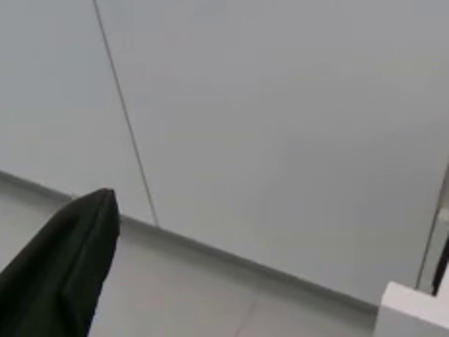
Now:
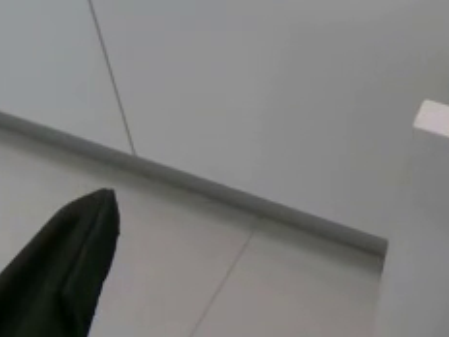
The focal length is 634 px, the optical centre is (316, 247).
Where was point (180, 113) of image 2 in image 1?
[199, 195]
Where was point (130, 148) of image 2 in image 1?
[154, 221]
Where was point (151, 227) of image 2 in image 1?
[170, 284]
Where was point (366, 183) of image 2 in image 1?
[359, 260]
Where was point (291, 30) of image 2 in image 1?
[295, 142]
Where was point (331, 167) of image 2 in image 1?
[329, 246]
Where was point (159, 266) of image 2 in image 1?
[177, 322]
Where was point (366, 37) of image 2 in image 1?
[358, 153]
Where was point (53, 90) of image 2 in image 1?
[86, 168]
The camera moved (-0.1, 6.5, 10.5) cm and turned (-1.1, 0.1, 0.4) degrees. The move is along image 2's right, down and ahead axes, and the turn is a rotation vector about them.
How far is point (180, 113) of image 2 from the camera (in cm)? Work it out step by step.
In image 1: (199, 195)
Lens distortion: small
Without the rotation = (199, 195) rotated by (1.1, -0.1, -0.4) degrees = (197, 184)
Shift in y = 184 - 113 = 71 px
Pixels from centre = 184 - 247 = -63 px
Depth = (focal length * move down - pixels from centre * move ahead) / shift = (634 * 6.5 - (-63) * 10.5) / 71 = (4121 - (-661.5)) / 71 = 4782.5 / 71 = 67.4 cm
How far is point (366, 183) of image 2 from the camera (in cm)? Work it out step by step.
In image 1: (359, 260)
Lens distortion: small
Without the rotation = (359, 260) rotated by (1.1, -0.1, -0.4) degrees = (358, 248)
Shift in y = 248 - 183 = 65 px
Pixels from centre = 248 - 247 = 1 px
Depth = (focal length * move down - pixels from centre * move ahead) / shift = (634 * 6.5 - 1 * 10.5) / 65 = (4121 - 10.5) / 65 = 4110.5 / 65 = 63.2 cm
